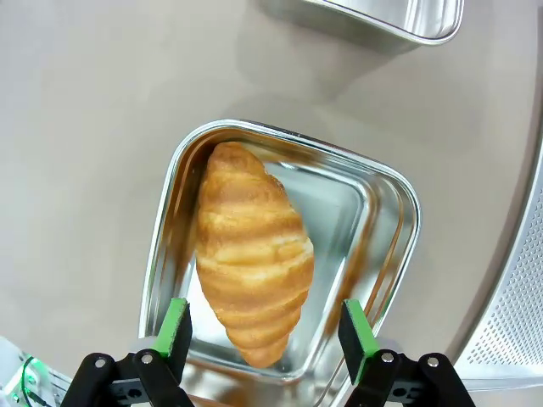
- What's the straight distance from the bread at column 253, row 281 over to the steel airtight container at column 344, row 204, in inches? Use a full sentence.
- In the real scene, the bread at column 253, row 281 and the steel airtight container at column 344, row 204 are separated by 3 in, point to point.
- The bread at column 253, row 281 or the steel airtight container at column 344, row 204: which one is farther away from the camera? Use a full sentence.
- Depth comparison of the bread at column 253, row 281 and the steel airtight container at column 344, row 204: the farther is the steel airtight container.
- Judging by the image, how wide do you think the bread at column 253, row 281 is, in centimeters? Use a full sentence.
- The estimated width of the bread at column 253, row 281 is 7 cm.
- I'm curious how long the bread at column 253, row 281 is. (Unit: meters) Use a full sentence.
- In real life, the bread at column 253, row 281 is about 0.11 m long.
